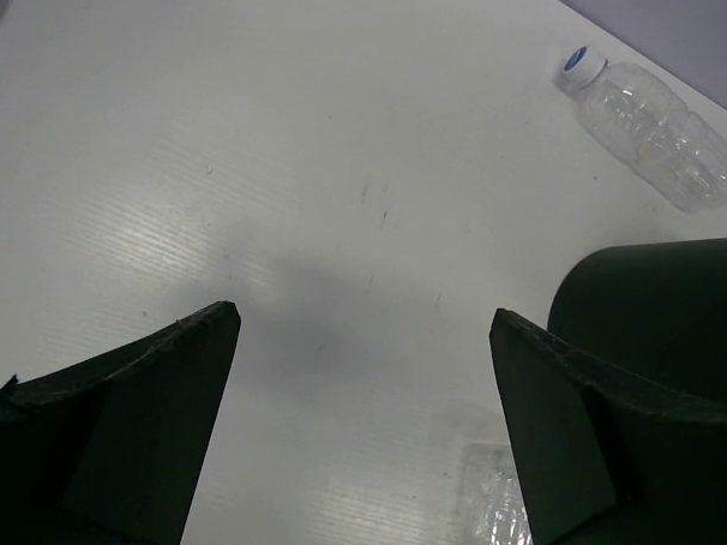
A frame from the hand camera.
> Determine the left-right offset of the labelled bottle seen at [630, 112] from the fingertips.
Right: 23.6 centimetres.
